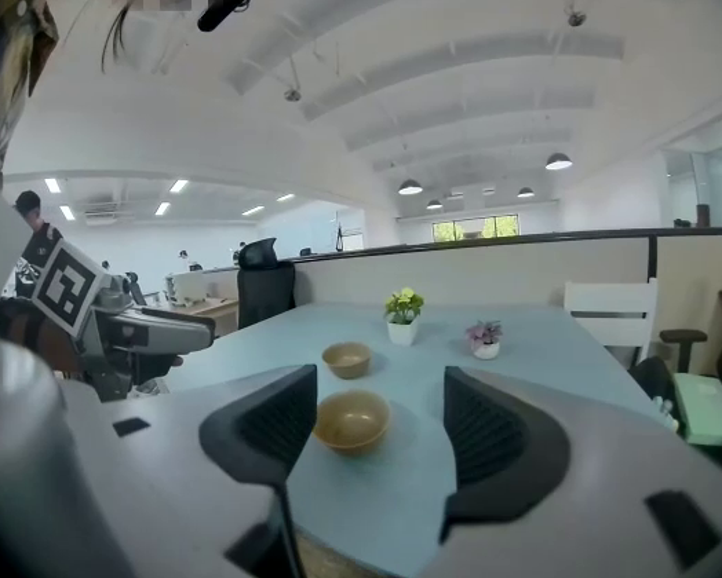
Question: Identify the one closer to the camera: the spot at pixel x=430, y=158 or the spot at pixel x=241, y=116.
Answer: the spot at pixel x=241, y=116

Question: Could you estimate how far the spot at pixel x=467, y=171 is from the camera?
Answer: roughly 15.7 ft

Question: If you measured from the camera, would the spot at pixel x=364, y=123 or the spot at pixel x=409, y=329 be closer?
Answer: the spot at pixel x=409, y=329

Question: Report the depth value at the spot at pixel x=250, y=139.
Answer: roughly 8.7 ft

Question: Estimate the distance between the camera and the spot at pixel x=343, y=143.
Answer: roughly 13.7 ft

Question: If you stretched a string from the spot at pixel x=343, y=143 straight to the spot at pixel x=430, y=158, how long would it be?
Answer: roughly 7.2 ft

